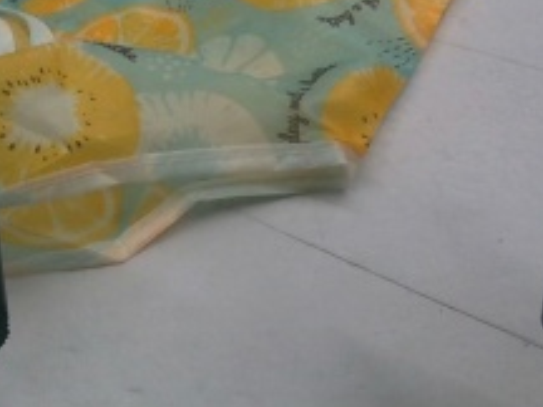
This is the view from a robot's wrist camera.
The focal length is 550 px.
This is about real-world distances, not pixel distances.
Question: From the spot at (468, 315), how far is the spot at (197, 363)? A rough figure will do. Reply in plain English.
Answer: Roughly 0.07 m.

Question: Work out how far the spot at (471, 310) is from the camera's viewpoint. A rough figure will do. Reply in plain English.
Answer: Around 0.14 m.

Question: How far is the spot at (471, 310) away from the spot at (237, 154)? A rough figure will do. Reply in plain English.
Answer: Around 0.07 m, point to point.

Question: What's the spatial distance between the spot at (242, 280) and the spot at (318, 385)? A rough figure will do. Reply in plain English.
Answer: Just about 0.03 m.

Question: For this image, determine the depth of the spot at (468, 315). A rough figure will do. Reply in plain English.
Answer: I'd say 0.14 m.

Question: How far from the camera would you say the spot at (242, 280) is? A rough figure will do. Reply in plain English.
Answer: Maybe 0.15 m.

Question: What is the distance between the camera and the spot at (197, 363)? A rough figure will do. Reply in plain English.
Answer: Roughly 0.14 m.

